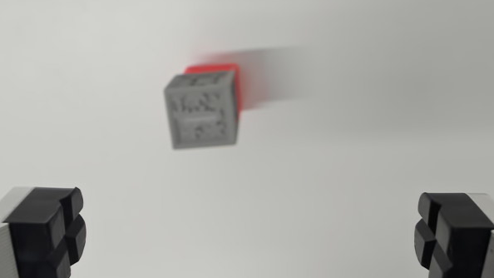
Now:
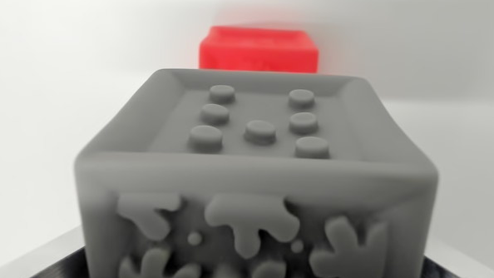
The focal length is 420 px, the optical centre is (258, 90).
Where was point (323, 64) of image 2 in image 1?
[249, 79]
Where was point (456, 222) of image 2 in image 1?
[340, 158]
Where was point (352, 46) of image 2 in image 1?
[263, 67]
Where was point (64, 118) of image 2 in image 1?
[115, 125]
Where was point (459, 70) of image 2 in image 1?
[322, 73]
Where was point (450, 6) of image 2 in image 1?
[310, 40]
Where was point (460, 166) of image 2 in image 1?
[335, 125]
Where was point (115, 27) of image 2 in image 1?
[137, 72]
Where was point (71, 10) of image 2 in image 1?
[114, 67]
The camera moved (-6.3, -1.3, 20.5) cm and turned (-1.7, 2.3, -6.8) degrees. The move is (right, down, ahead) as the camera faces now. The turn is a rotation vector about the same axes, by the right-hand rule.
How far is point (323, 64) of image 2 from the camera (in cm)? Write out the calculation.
Same point in image 1: (249, 79)
Lens distortion: small
Corrected for the turn = (249, 79) rotated by (1.7, -2.3, 6.8) degrees = (234, 65)
Shift in x = 234 - 323 = -89 px
Pixels from centre = 234 - 258 = -24 px
Depth = (focal length * move right - pixels from centre * move ahead) / shift = (420 * (-6.3) - (-24) * 20.5) / (-89) = (-2646 - (-492)) / (-89) = -2154 / (-89) = 24.2 cm
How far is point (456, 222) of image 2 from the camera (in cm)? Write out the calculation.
Same point in image 1: (340, 158)
Lens distortion: small
Corrected for the turn = (340, 158) rotated by (1.7, -2.3, 6.8) degrees = (315, 153)
Shift in x = 315 - 456 = -141 px
Pixels from centre = 315 - 258 = 57 px
Depth = (focal length * move right - pixels from centre * move ahead) / shift = (420 * (-6.3) - 57 * 20.5) / (-141) = (-2646 - 1168.5) / (-141) = -3814.5 / (-141) = 27.1 cm
